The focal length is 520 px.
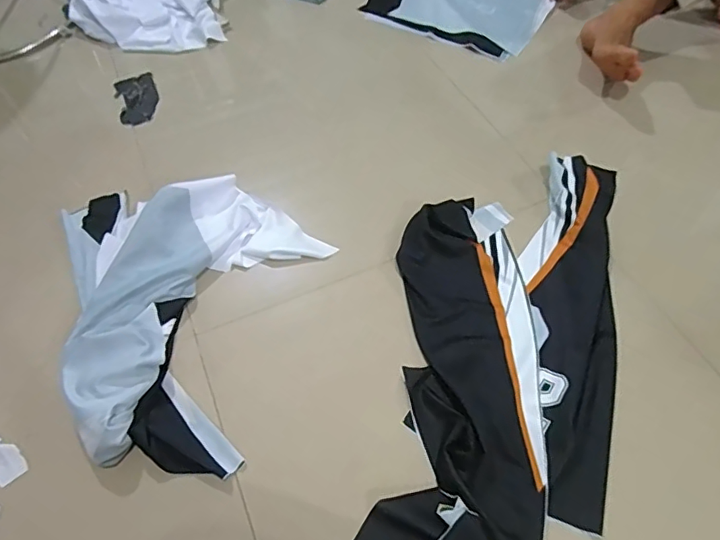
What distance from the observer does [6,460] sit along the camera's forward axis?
0.619 meters

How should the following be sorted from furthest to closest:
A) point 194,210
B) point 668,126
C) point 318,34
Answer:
point 318,34 → point 668,126 → point 194,210

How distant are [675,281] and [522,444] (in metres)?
0.315

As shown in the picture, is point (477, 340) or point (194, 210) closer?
point (477, 340)

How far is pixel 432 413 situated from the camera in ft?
2.111

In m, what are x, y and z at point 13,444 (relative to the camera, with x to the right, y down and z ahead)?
(-0.431, 0.217, 0.629)

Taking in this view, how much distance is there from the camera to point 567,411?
0.631 metres

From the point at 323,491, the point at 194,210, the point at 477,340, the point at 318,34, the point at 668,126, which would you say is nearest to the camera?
the point at 323,491

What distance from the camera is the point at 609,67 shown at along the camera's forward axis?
0.899 meters

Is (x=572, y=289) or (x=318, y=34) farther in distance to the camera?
(x=318, y=34)

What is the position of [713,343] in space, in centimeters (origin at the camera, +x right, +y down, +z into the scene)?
(44.1, 9.1, 66.3)

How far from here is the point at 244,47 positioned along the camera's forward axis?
2007 mm

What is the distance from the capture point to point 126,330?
2.182 ft

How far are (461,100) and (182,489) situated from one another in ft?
2.545

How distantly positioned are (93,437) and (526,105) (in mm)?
867

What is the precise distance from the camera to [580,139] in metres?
0.901

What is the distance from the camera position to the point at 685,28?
3.439 feet

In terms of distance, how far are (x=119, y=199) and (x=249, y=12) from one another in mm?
1352

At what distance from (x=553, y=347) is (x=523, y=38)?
68.4 centimetres

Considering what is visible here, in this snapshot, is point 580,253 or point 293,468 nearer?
point 293,468

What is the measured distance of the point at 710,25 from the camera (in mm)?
1061

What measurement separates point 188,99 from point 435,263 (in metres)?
1.643

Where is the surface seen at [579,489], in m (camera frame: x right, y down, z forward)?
(0.246, 0.246, 0.591)
